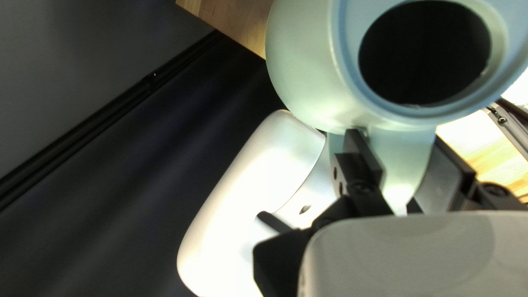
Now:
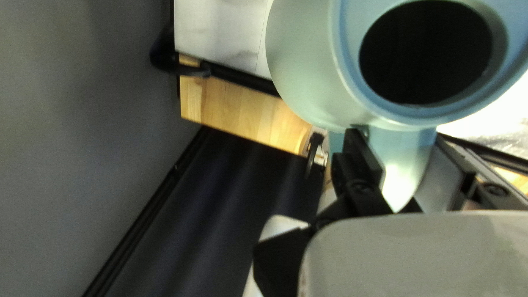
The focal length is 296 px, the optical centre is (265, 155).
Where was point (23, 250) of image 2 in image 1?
out of view
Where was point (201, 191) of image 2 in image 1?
[178, 110]
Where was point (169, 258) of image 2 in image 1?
[122, 170]
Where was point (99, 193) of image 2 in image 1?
[45, 48]
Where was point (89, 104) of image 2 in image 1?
out of view
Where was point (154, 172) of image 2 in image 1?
[127, 66]
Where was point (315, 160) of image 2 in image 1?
hidden
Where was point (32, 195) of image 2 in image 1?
out of view
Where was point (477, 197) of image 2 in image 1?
on the gripper
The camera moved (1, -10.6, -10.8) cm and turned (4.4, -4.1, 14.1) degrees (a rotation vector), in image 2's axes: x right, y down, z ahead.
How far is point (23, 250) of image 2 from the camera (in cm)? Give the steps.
In image 1: out of view, so can't triangulate
Estimated depth ≈ 39.6 cm
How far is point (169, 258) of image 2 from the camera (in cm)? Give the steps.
In image 1: (122, 170)
Lens distortion: small
Corrected for the turn = (122, 170) rotated by (-4.4, 4.1, -14.1) degrees = (156, 223)
Parallax in y = 223 - 258 = -35 px
Pixels from centre = 223 - 155 = 68 px
Depth = (focal length * move down - pixels from centre * move ahead) / parallax = (296 * (-10.6) - 68 * (-10.8)) / (-35) = (-3137.6 - (-734.4)) / (-35) = -2403.2 / (-35) = 68.7 cm
